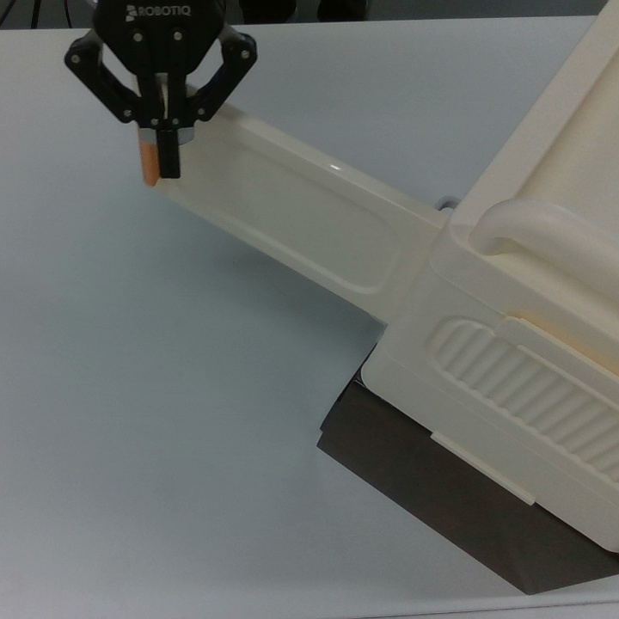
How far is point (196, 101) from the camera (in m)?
0.521
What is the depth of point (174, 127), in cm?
52.3
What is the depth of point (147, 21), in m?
0.484
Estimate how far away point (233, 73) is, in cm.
50.0
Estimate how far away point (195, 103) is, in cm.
51.8
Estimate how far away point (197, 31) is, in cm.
48.7
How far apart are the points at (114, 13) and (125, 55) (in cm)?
2.7
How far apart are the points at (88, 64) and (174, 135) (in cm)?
7.4
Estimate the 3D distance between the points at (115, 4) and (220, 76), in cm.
7.9
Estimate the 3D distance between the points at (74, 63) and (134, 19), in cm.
4.9
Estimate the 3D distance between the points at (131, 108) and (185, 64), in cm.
4.9
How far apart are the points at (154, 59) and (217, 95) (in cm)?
4.7
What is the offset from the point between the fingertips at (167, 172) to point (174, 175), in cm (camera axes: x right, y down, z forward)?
0.6, 0.4, -1.0
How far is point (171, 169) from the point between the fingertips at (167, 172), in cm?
1.4
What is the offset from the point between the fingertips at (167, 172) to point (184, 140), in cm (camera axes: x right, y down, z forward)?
1.3, -1.8, -2.1
